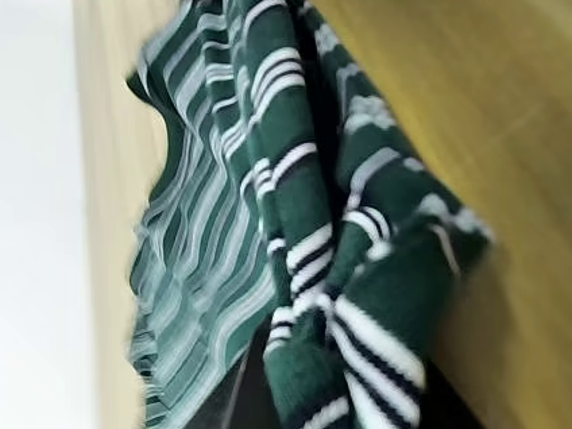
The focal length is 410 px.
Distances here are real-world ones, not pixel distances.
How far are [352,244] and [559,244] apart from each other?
0.039 m

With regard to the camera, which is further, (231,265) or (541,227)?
(231,265)

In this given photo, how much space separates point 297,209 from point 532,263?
46mm

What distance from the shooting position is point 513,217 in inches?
3.08

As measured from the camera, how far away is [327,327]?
6.1cm

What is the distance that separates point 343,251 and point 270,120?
0.037 m

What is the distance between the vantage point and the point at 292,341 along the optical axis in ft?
0.200

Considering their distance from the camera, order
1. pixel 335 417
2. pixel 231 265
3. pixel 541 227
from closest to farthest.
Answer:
pixel 335 417
pixel 541 227
pixel 231 265

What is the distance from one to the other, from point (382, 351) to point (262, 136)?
56 millimetres

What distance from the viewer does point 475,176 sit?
3.28 inches

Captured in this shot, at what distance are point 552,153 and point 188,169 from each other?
14.8 centimetres

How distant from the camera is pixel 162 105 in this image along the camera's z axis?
0.208 meters

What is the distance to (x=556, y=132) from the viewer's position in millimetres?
76

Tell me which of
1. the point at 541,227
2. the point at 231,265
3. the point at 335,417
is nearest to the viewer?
the point at 335,417

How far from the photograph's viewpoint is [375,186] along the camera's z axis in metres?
0.077

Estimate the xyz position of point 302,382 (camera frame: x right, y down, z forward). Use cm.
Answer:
(0.2, 2.4, 5.6)

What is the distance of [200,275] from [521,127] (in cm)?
13.6

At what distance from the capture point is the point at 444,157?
0.087 meters

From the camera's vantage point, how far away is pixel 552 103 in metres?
0.077

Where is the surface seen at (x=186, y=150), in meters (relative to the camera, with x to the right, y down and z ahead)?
(-0.044, -0.028, 0.191)

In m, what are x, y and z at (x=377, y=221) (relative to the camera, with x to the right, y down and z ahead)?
(0.016, 0.001, 0.071)

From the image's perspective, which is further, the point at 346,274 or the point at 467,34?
the point at 467,34
